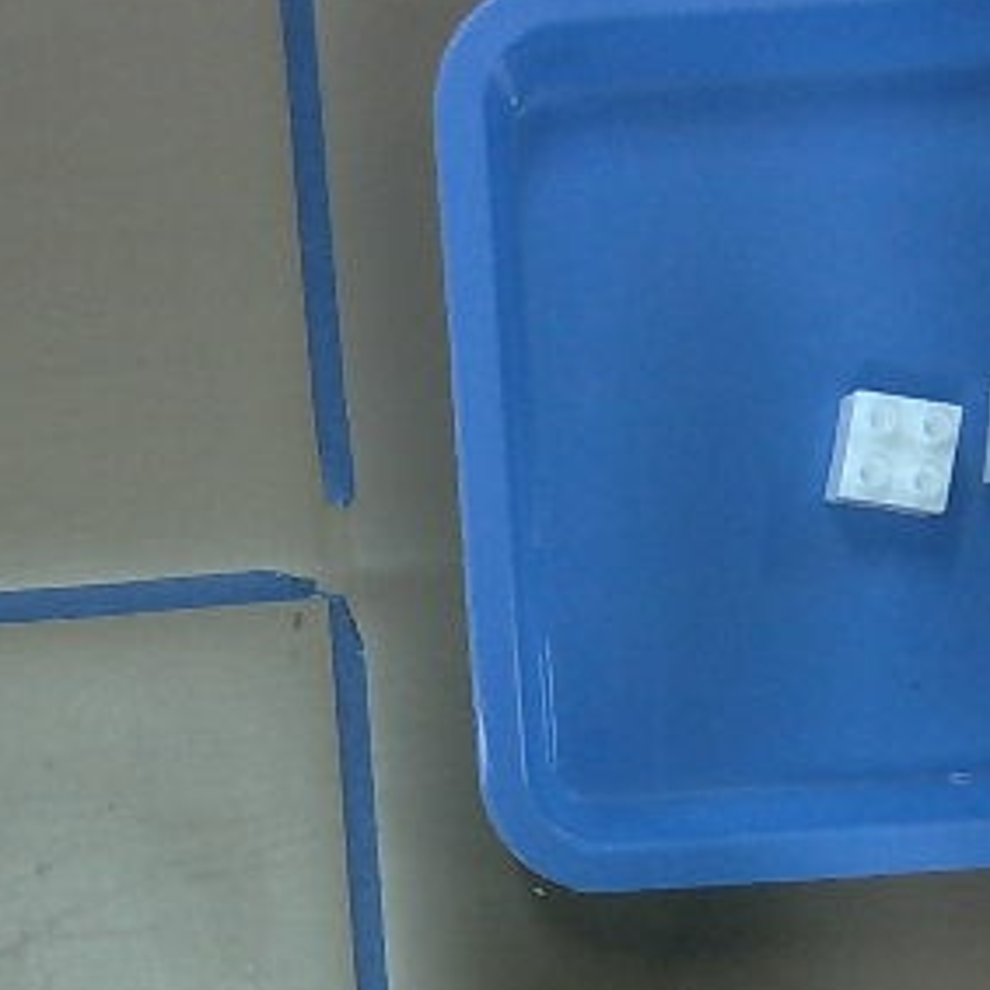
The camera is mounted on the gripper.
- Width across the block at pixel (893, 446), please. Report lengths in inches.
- around 1.4 inches
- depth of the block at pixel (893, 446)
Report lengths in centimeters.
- around 47.9 centimeters
